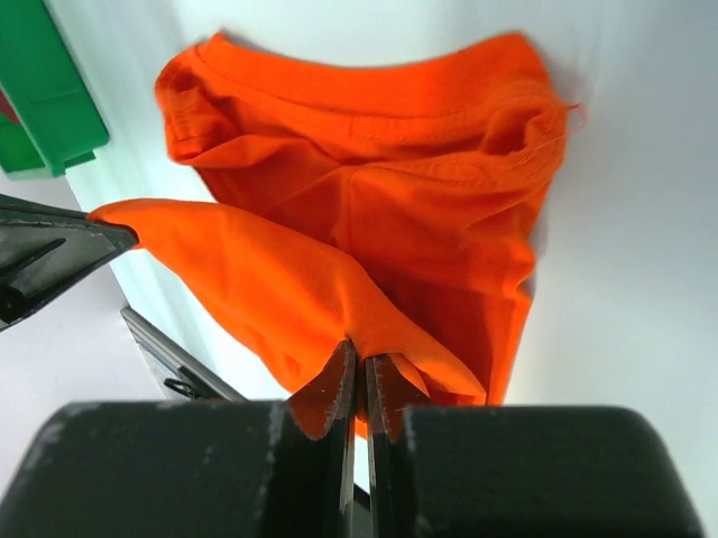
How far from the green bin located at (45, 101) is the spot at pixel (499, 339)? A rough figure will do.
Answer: That's roughly 16 in.
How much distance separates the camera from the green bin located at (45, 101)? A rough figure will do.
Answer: The depth is 14 in.
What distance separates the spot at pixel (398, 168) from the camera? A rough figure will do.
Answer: About 8 in from the camera.
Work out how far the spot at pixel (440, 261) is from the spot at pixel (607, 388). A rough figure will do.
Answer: It's about 4 in.
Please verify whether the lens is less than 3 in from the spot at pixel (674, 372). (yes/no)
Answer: No
